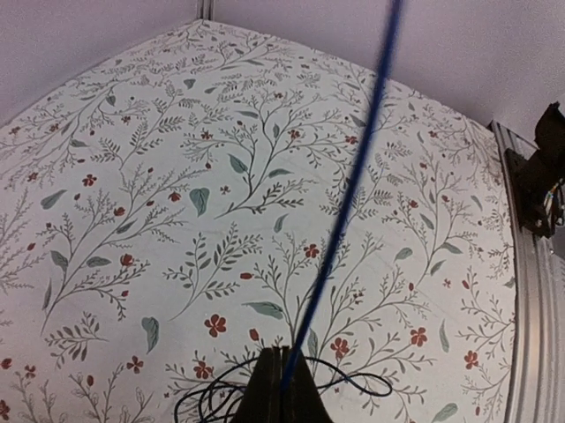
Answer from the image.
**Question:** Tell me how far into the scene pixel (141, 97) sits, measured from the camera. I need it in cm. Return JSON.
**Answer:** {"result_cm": 37.3}

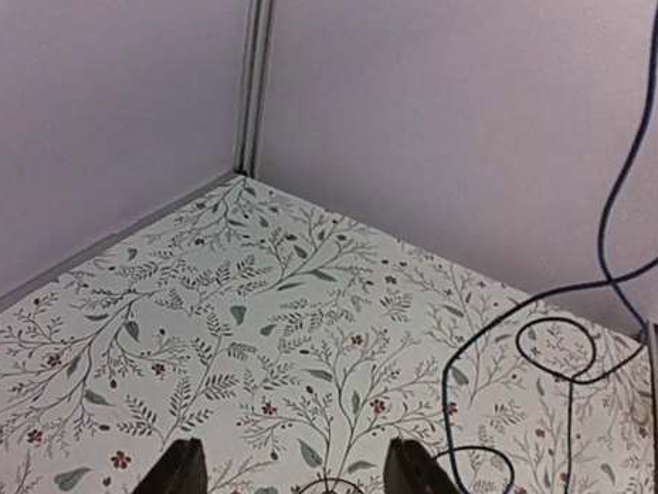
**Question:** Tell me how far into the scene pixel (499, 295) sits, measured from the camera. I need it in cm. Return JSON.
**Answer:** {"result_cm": 64.4}

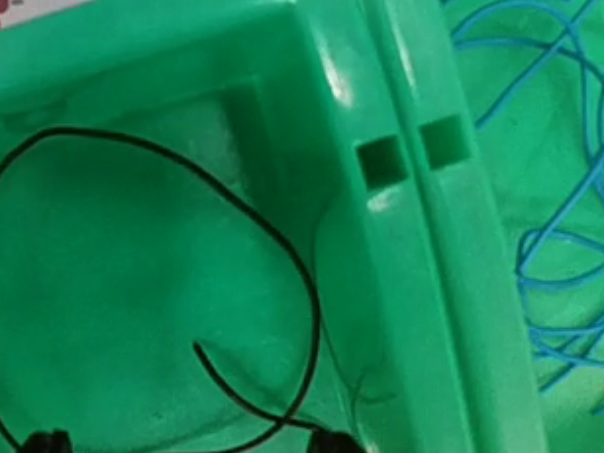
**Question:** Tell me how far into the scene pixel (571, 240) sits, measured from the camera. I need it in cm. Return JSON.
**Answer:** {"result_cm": 18.3}

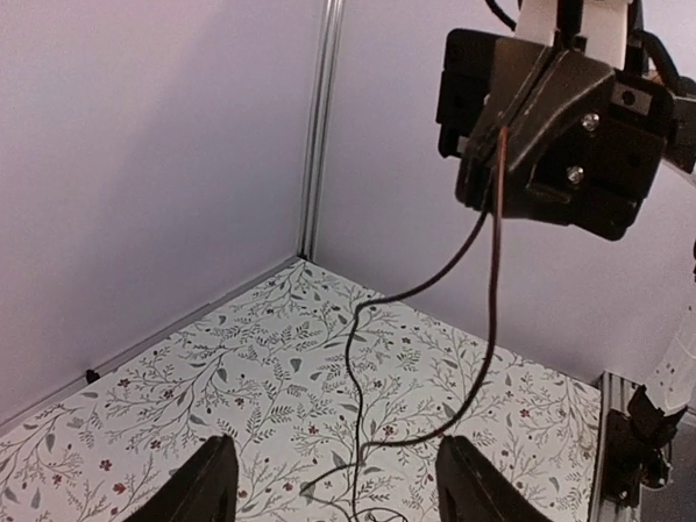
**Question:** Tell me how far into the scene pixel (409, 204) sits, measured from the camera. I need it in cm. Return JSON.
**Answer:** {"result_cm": 79.1}

